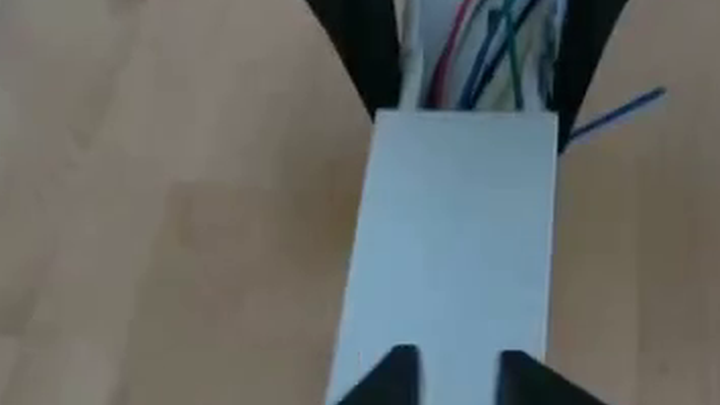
Query: Checking: how far is pixel 100,169 from my camera right now?
Result: 31.4 centimeters
Query: Checking: how far is pixel 696,342 from my camera right now?
Result: 21.4 centimeters
Query: Checking: how far is pixel 718,145 from my camera right now?
Result: 25.3 centimeters
Query: Checking: how far is pixel 188,216 from my camera right now?
Result: 29.0 centimeters
Query: Checking: how far is pixel 657,259 from my camera right now?
Result: 23.4 centimeters
Query: Checking: how far is pixel 125,147 from my camera right now?
Result: 31.7 centimeters
Query: Distance of pixel 696,74 from the lens?
Result: 27.2 centimeters
